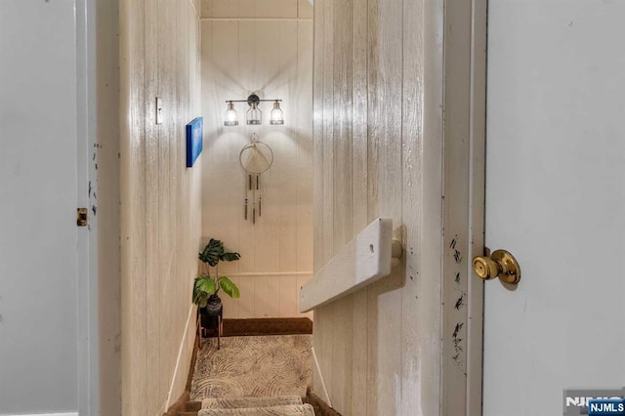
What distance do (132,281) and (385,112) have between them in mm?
847

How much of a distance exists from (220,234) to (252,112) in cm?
117

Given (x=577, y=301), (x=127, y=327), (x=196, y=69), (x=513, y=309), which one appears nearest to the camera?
(x=577, y=301)

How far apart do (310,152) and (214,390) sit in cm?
221

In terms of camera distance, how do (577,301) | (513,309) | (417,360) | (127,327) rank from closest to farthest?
(577,301)
(513,309)
(417,360)
(127,327)

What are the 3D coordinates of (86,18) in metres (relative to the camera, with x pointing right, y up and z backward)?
(-0.51, 0.43, -1.05)

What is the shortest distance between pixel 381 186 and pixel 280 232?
3.13m

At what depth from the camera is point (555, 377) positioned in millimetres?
630

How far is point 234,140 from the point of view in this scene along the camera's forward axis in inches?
168

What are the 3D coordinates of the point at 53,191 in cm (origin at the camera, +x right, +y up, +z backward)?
(-70, 4, -125)

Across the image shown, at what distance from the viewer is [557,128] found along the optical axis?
0.63 m

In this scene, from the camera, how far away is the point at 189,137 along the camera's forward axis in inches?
116

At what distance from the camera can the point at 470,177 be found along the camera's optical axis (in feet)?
2.63

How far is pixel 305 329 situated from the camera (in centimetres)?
421

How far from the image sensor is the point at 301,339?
13.2 ft

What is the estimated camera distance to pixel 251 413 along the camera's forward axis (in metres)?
2.04

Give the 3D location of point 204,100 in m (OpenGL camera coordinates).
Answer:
(-0.98, 0.98, -4.18)

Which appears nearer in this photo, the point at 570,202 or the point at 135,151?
the point at 570,202

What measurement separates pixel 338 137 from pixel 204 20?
113 inches

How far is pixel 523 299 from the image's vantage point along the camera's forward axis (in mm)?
694

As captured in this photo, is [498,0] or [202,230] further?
[202,230]

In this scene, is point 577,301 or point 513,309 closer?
point 577,301

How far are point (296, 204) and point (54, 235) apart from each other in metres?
3.16
